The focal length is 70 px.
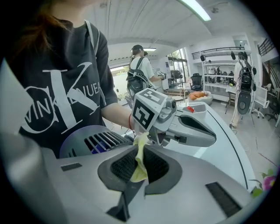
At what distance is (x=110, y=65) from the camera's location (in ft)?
11.076

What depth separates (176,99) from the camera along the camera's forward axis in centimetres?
178.7

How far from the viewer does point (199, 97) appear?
190.7cm

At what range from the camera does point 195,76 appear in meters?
2.402
